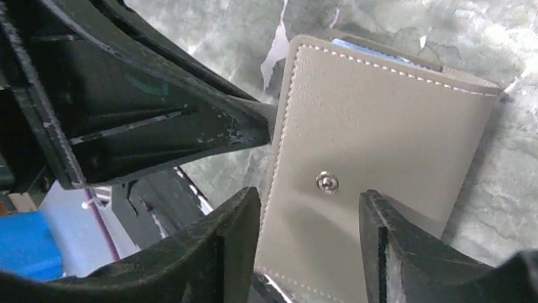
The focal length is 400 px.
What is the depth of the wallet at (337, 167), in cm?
15.2
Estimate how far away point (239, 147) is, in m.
0.180
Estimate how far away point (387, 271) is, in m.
0.097
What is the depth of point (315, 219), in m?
0.162
